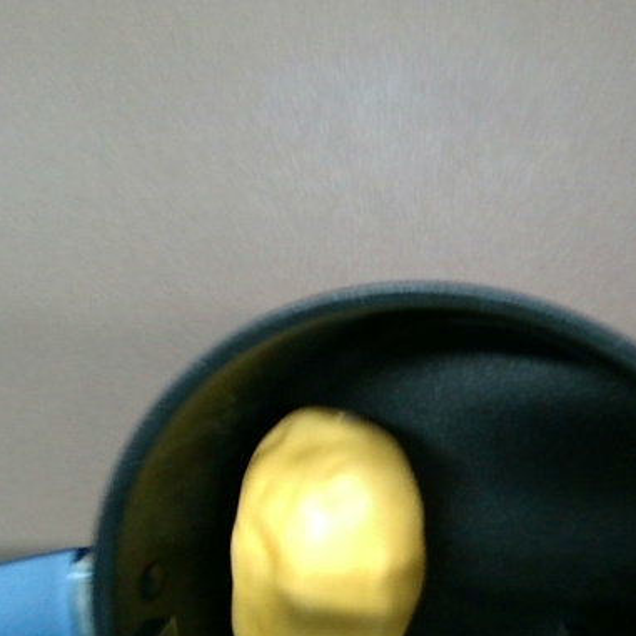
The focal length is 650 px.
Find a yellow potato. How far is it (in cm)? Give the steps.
Pixel: (326, 550)
Opposite edges: (231, 554), (424, 554)
Apparent size = 424 − 231 = 193 px
Physical size ≈ 5.6 cm
Distance = focal length × physical size ÷ apparent size = 650 × 5.6 ÷ 193 = 18.9 cm
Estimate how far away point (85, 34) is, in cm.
23.0
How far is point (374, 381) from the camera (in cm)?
22.5
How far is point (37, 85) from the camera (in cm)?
23.7
